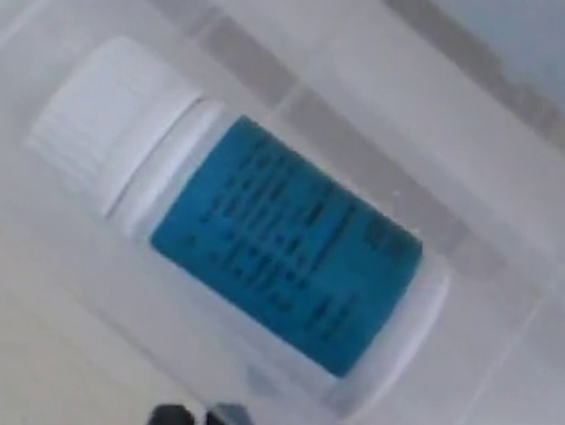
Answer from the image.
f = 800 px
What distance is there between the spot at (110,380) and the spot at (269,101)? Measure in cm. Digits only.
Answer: 15.5
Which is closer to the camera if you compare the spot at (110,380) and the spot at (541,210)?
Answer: spot at (541,210)
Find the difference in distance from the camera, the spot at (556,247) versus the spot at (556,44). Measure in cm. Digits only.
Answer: 7.4
